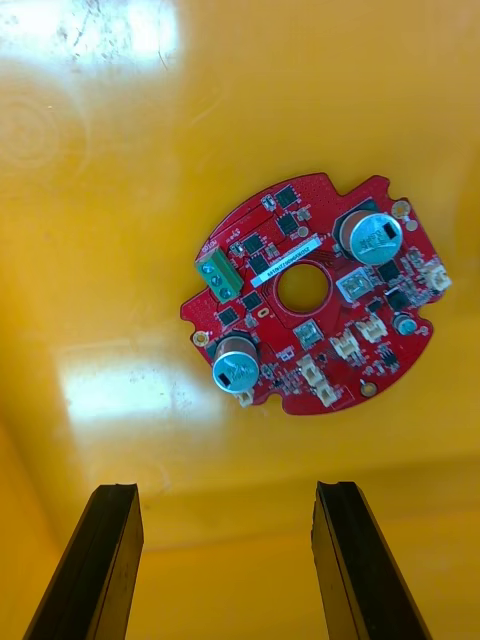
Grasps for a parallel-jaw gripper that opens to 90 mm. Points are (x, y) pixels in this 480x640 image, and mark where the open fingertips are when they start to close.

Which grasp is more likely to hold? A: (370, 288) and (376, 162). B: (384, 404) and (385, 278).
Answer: A

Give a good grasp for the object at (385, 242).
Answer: [[330, 280], [394, 178]]

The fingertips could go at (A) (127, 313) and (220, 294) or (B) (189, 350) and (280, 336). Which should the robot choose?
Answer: B

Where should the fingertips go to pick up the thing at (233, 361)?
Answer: [[186, 359], [286, 351]]

